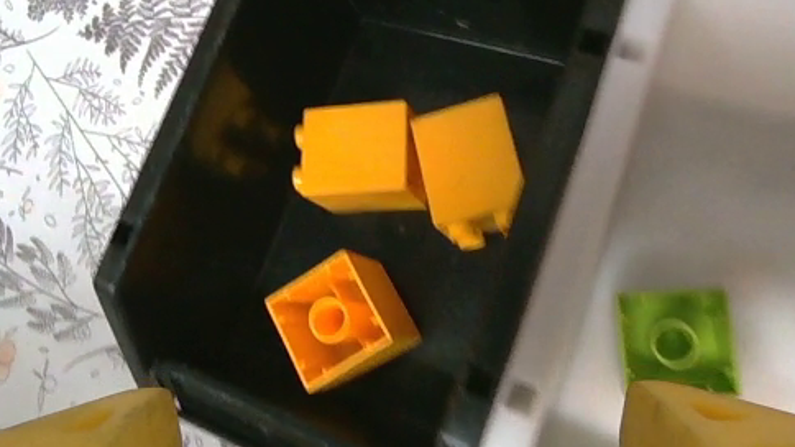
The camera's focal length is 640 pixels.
Would the white container @ column 782, row 189 have to move rightward in the picture to reach its centre?
No
To group a napkin with the black container @ column 176, row 271, which side of the photo, right or left, should it be placed on?
Left
Is the white container @ column 782, row 189 most distant from the left or right edge of the photo?
Left
